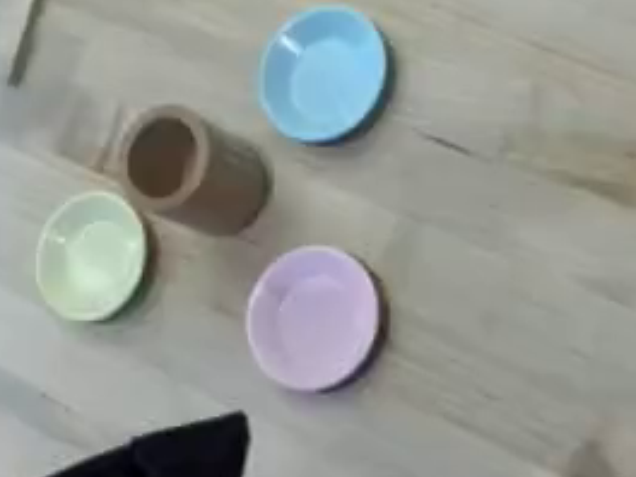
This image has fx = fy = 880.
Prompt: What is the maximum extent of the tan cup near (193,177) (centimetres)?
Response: Approximately 7.9 centimetres.

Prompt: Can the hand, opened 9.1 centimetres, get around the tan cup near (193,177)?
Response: yes

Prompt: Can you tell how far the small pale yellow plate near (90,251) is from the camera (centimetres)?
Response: It's 53.7 centimetres away.

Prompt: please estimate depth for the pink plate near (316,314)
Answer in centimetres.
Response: Maybe 48.0 centimetres.

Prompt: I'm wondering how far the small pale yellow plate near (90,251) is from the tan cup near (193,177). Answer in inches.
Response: About 4.9 inches, straight-line.

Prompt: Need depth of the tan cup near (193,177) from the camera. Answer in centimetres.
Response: That's 45.4 centimetres.

